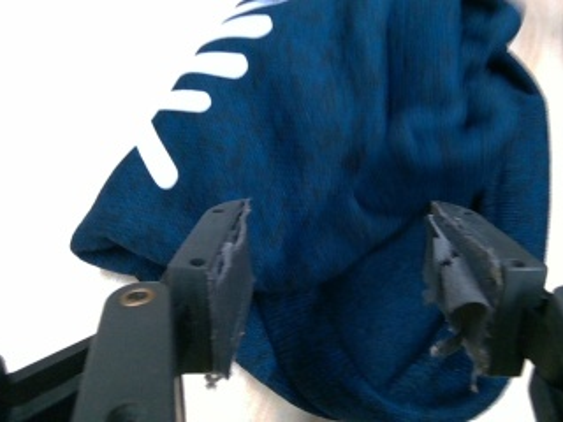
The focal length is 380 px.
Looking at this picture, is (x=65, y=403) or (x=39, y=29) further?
(x=39, y=29)

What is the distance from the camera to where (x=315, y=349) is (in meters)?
0.156

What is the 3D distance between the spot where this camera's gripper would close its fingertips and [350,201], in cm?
6.3

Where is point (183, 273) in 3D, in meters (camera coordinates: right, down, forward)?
(-0.019, 0.012, 0.075)

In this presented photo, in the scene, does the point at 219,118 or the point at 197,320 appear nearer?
the point at 197,320

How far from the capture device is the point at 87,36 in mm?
241

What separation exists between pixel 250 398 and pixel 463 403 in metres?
0.084

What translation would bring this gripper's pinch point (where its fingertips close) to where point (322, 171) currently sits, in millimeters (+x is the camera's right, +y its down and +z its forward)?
(2, -25, 56)

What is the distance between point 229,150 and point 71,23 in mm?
160

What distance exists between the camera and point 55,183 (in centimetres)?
18.9

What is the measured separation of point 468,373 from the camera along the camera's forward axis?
151mm

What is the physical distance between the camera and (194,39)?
24.7 cm

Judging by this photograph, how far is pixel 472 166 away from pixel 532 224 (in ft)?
0.132

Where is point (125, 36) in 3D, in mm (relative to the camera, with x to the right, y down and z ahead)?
(-97, -109, 243)

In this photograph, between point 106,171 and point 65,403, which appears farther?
point 106,171

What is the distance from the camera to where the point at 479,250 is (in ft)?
0.263

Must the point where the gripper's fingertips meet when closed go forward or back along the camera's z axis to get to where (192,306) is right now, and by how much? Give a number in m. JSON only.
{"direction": "back", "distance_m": 0.037}

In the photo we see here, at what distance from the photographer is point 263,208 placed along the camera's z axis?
0.167 m

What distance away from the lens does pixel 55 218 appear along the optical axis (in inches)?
7.09

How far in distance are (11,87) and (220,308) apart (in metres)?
0.211

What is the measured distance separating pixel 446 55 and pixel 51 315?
7.90 inches

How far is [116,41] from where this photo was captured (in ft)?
0.789

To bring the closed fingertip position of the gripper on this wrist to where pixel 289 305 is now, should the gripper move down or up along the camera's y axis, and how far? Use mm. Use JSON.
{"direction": "down", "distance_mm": 33}

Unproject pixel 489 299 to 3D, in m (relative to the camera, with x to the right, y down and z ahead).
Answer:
(0.042, 0.018, 0.074)

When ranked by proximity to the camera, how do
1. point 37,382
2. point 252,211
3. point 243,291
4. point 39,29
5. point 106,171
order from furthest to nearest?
point 39,29
point 106,171
point 252,211
point 243,291
point 37,382

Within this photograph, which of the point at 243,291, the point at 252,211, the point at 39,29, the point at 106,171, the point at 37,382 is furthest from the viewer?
the point at 39,29

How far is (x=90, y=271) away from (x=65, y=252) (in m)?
0.015
